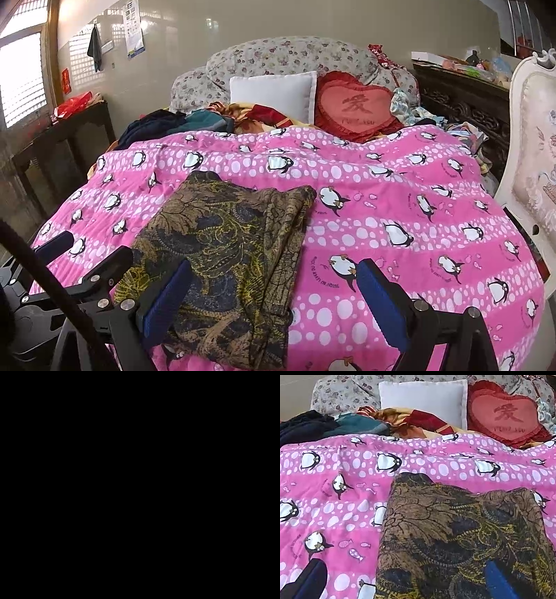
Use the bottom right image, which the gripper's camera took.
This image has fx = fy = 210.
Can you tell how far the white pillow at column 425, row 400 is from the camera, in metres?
around 0.869 m
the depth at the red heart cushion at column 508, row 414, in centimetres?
around 84.4 cm
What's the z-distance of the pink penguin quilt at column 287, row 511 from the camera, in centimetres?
around 31.7 cm
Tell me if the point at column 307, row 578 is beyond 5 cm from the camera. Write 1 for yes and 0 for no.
1
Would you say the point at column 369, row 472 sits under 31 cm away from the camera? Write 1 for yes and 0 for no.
0
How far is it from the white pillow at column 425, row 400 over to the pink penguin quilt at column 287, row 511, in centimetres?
around 73.8 cm
